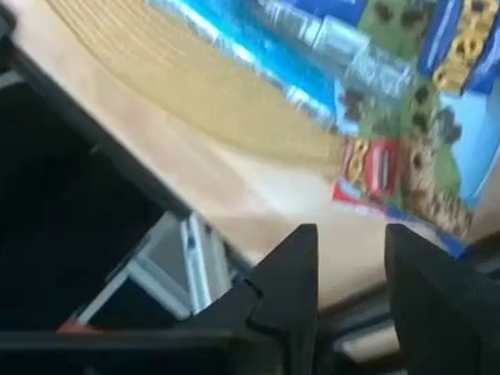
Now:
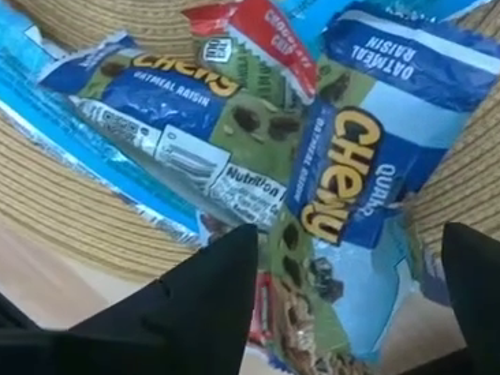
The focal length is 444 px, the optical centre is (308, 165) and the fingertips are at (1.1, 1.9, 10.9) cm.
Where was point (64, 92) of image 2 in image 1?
out of view
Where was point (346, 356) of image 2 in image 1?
[455, 194]
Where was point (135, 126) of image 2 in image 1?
[302, 20]
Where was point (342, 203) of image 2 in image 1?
[466, 63]
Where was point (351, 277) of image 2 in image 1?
[468, 121]
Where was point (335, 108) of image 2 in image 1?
out of view
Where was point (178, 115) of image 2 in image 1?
[333, 9]
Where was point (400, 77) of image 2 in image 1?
out of view
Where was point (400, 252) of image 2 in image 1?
out of view
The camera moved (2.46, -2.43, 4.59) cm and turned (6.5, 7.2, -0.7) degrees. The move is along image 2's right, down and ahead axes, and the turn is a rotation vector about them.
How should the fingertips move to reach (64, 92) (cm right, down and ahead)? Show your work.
Same point in image 1: out of view, so can't triangulate
Estimated depth ≈ 12.0 cm
Right of the camera = (x - centre x) * depth / focal length = (64 - 308) * 12.0 / 444 = -6.6 cm
Down from the camera = (y - centre y) * depth / focal length = (92 - 165) * 12.0 / 444 = -2.0 cm
Offset = (right, down, depth) - fingertips = (-6.6, -2.0, 12.0) - (1.1, 1.9, 10.9) = (-7.7, -3.9, 1.1) cm
Between the fingers? no
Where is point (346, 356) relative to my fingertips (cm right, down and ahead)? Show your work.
Same point in image 1: (455, 194)
Lens distortion: small
Without the rotation = (455, 194) rotated by (-6.5, -7.2, 0.7) degrees = (396, 245)
Parallax in y = 245 - 356 = -111 px
Pixels from centre = 245 - 165 = 80 px
Depth = (focal length * move down - pixels from centre * move ahead) / parallax = (444 * (-2.43) - 80 * 4.59) / (-111) = (-1078.92 - 367.2) / (-111) = -1446.12 / (-111) = 13.0 cm
Right of the camera = (x - centre x) * depth / focal length = (346 - 308) * 13.0 / 444 = 1.1 cm
Down from the camera = (y - centre y) * depth / focal length = (356 - 165) * 13.0 / 444 = 5.6 cm
Offset = (right, down, depth) - fingertips = (1.1, 5.6, 13.0) - (1.1, 1.9, 10.9) = (0.0, 3.7, 2.1) cm
Between the fingers? no
